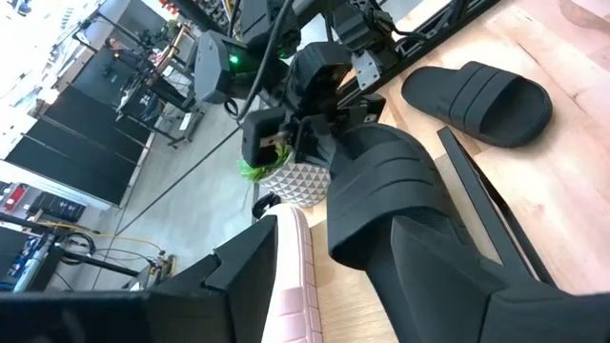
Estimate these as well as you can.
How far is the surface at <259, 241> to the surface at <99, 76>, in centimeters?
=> Roughly 502.2 centimeters in a straight line.
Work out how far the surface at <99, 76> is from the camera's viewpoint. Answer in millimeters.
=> It's 4067 millimeters away.
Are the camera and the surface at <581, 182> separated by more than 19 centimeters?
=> yes
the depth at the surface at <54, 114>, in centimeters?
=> 423.5 centimeters, roughly.
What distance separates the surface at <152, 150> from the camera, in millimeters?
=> That's 5203 millimeters.
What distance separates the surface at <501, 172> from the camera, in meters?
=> Somewhere near 0.400 meters.
